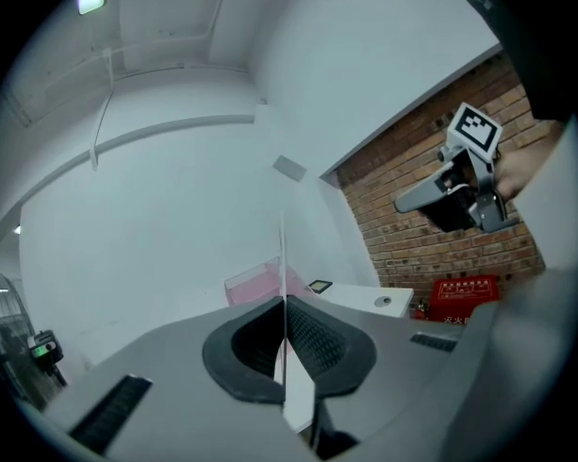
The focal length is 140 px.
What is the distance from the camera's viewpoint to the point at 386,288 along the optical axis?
0.491m

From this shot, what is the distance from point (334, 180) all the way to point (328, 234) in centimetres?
38.7

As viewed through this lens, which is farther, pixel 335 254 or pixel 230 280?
pixel 335 254

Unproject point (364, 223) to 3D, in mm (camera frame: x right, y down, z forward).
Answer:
(509, -48, 898)

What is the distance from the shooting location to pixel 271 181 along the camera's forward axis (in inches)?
36.14

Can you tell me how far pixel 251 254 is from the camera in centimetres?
74.9

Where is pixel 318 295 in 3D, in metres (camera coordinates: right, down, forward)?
(0.158, 0.346, 0.715)

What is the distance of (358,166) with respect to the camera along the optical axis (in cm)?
79.9

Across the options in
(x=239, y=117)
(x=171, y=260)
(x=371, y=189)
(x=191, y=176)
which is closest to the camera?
(x=171, y=260)

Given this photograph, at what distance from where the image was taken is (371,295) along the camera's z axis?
1.658ft

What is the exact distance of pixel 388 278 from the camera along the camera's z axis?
85.0 centimetres

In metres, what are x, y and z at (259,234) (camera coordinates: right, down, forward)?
(-0.167, 0.019, 0.799)

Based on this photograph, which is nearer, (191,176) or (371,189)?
(191,176)

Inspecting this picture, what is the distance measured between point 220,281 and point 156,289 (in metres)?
0.324

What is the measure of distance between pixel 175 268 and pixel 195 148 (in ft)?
2.394

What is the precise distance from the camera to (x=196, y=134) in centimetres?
74.7

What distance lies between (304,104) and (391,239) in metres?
1.036

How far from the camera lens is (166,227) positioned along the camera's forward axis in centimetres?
57.6

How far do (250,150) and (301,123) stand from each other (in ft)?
1.317

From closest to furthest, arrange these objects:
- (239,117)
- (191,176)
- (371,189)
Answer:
(191,176) → (371,189) → (239,117)

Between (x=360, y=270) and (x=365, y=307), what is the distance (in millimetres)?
470

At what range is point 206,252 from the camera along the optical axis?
2.124 ft
